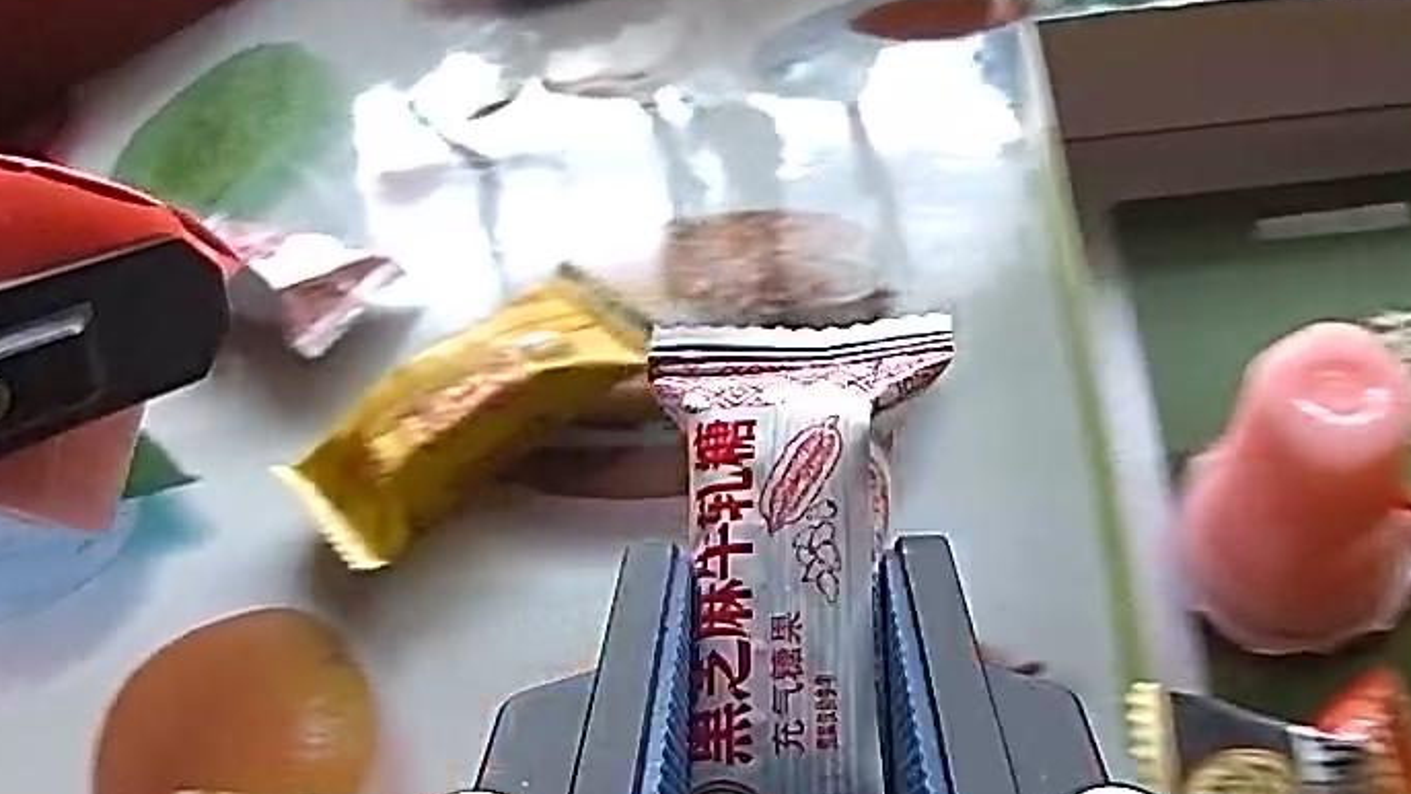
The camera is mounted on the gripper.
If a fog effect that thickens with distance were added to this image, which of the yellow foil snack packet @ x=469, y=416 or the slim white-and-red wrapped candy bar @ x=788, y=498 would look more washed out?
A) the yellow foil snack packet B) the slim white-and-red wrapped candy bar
A
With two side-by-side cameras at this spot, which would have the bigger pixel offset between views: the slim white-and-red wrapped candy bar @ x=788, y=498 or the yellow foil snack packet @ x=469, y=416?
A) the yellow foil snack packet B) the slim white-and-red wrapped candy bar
B
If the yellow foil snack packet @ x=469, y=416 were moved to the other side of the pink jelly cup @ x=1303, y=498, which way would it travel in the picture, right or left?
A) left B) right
B
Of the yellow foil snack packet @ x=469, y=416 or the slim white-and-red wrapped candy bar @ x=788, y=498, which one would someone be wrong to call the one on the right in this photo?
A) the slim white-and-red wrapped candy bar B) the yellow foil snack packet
B
